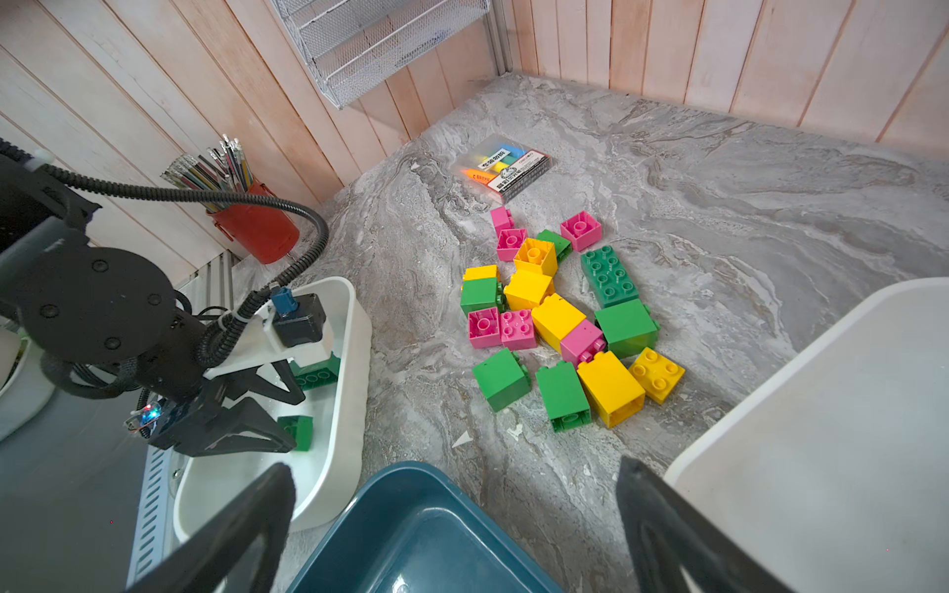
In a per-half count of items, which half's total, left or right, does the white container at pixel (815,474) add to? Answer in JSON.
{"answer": "right"}
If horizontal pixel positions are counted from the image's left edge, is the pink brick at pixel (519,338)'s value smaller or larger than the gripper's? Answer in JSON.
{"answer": "larger"}
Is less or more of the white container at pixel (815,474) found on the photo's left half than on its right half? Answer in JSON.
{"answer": "less"}
